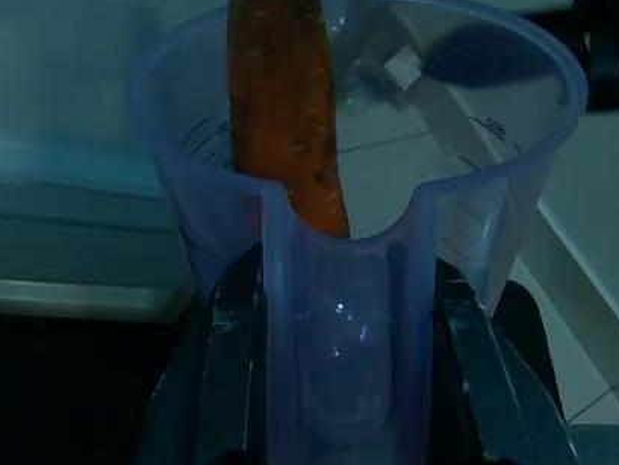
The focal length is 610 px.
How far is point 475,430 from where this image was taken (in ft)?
0.223

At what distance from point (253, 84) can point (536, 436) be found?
0.079 m

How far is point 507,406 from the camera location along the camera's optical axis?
7.0 centimetres

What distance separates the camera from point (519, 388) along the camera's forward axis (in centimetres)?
7.2

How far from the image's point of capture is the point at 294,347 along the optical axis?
0.303ft

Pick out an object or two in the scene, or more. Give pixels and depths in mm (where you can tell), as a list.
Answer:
- clear cup [356,252]
- upright carrot [286,37]: 112 mm

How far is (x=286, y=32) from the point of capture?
0.367 feet

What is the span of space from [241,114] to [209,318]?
0.174 ft

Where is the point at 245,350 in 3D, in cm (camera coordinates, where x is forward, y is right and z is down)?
(7.4, -0.8, 1.4)

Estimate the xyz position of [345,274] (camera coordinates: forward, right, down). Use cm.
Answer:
(9.2, 0.5, 0.6)

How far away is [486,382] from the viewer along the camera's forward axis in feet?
0.237

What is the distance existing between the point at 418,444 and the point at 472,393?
2.1cm

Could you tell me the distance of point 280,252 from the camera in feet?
0.306

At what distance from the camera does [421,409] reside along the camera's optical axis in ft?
0.276

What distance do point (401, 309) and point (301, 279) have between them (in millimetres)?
16
